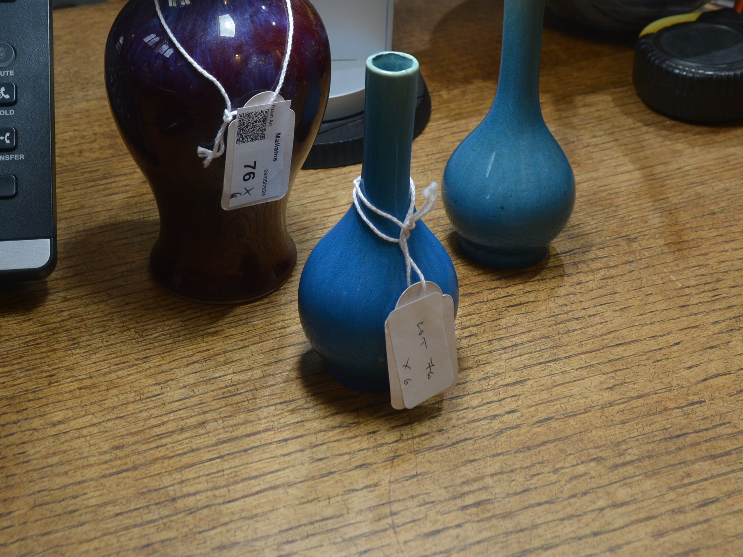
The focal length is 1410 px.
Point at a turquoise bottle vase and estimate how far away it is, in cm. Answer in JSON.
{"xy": [361, 255], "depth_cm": 44.4}
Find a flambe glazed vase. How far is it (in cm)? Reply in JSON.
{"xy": [226, 47], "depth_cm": 45.3}
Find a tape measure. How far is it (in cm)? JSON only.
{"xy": [711, 70], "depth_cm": 61.8}
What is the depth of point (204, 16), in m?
0.456
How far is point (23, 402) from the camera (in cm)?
45.7
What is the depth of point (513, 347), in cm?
48.5
